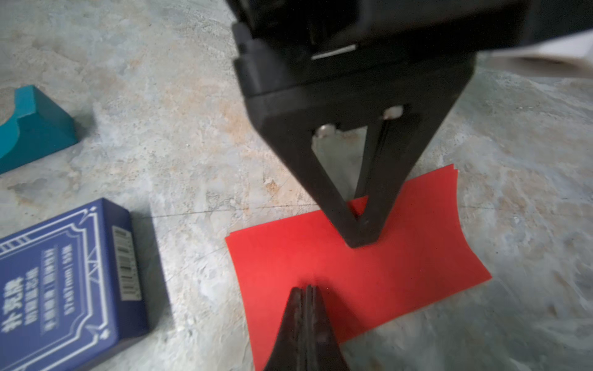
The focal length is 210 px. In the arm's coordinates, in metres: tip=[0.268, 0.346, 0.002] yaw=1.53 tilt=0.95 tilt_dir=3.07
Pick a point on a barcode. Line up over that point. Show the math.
Barcode: pixel (128, 266)
Going straight down, the gripper lands at: (302, 301)
Offset right in the image ≈ -0.080 m
Offset up in the image ≈ 0.013 m
Image right, in the arm's axes = (cos(yaw), sin(yaw)) = (cos(1.53), sin(1.53)) = (0.041, 0.999)
Image up, in the arm's axes = (-sin(yaw), cos(yaw)) = (-0.999, 0.041)
Move = offset right × image right + offset up × image up = -0.080 × (0.041, 0.999) + 0.013 × (-0.999, 0.041) = (-0.016, -0.079) m
Target = tip + move = (0.268, 0.346) + (-0.016, -0.079) = (0.252, 0.267) m
Length of the move = √((-0.016)² + (-0.079)²) = 0.081 m
Lined up before moving (within 0.02 m)? 0.081 ≥ 0.02, so no
